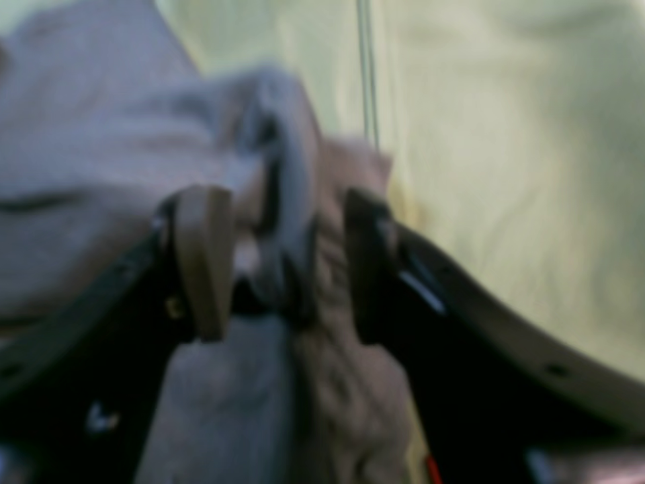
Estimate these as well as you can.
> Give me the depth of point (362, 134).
Point (362, 134) sits 7.9in from the camera.
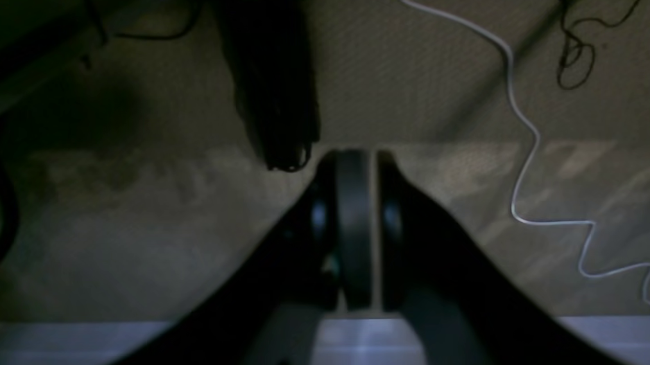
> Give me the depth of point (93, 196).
Point (93, 196) sits 22.6in from the camera.
